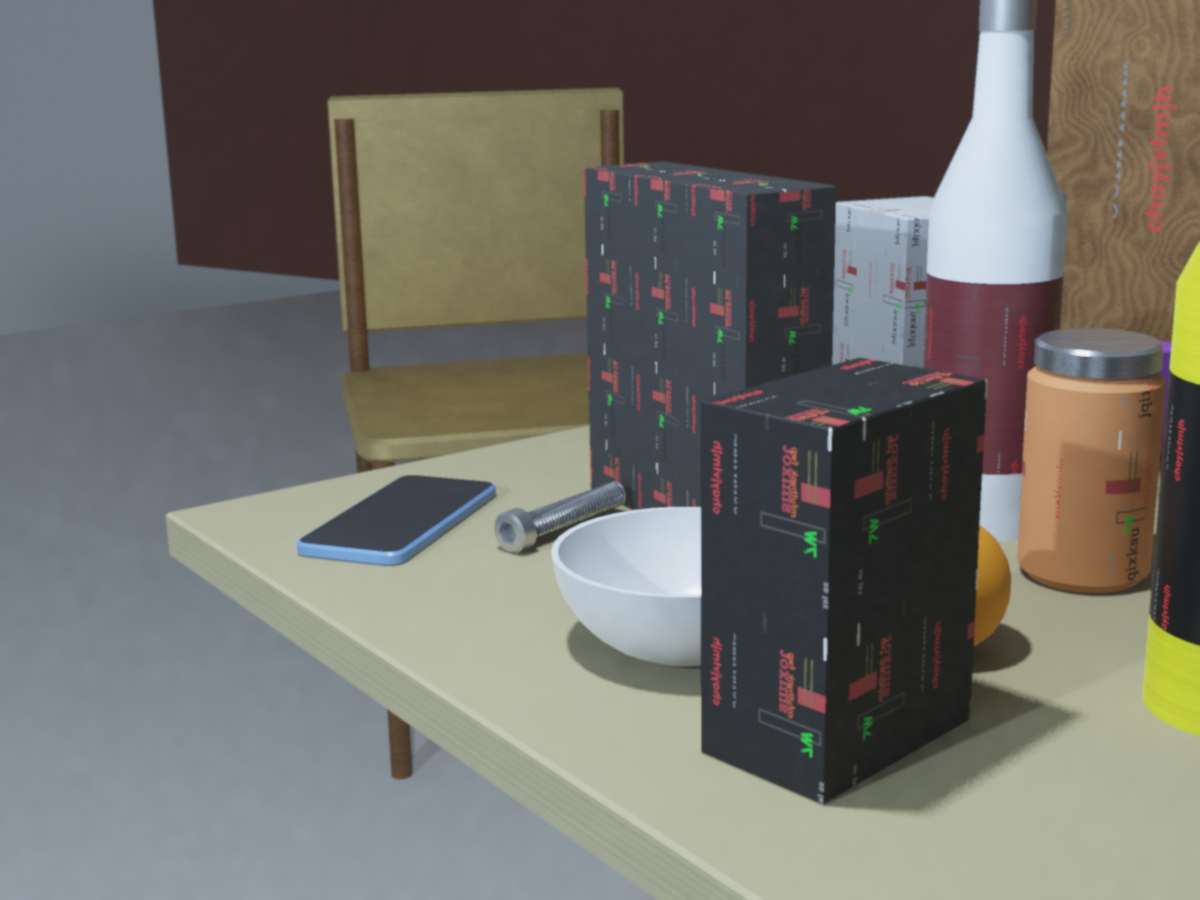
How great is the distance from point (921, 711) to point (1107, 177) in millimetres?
870

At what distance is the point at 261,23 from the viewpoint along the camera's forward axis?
5679mm

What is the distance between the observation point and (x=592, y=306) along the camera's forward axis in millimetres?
963

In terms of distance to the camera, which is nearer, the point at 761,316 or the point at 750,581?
the point at 750,581

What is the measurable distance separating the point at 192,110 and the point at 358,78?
2.832 feet

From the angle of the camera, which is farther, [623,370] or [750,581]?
[623,370]

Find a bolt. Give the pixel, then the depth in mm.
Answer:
(555,516), 901 mm

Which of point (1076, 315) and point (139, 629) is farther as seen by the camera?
point (139, 629)

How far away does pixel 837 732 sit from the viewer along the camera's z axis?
23.54 inches

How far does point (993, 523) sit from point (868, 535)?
0.324m

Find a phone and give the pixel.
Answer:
[396,520]

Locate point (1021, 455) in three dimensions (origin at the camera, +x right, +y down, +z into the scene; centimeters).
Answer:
(24.0, 0.3, 87.8)

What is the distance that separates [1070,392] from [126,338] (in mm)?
4395

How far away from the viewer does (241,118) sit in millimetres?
5847

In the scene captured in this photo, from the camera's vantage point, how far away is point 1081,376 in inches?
30.67

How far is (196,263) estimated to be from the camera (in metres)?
6.170

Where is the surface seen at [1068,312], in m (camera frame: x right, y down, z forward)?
(0.434, -0.127, 1.430)

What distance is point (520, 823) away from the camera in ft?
6.229

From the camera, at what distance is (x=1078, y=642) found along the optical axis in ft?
2.455
